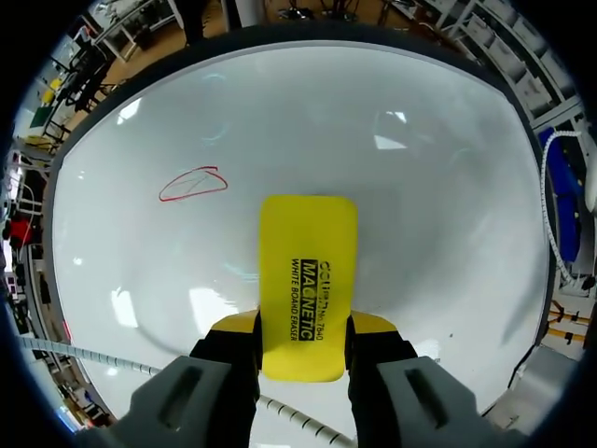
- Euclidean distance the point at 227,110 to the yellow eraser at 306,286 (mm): 143
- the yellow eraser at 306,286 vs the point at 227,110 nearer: yellow eraser at 306,286
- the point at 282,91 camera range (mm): 131
